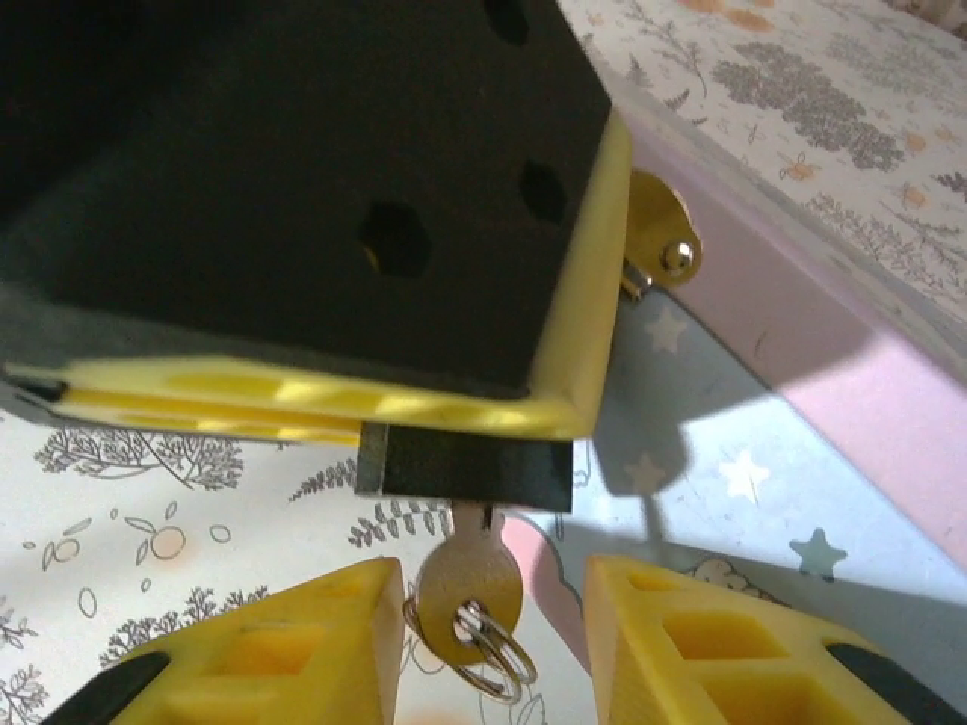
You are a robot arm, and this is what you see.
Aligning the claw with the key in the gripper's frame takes 3 mm to the left and 11 mm up.
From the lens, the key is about 82 mm away.
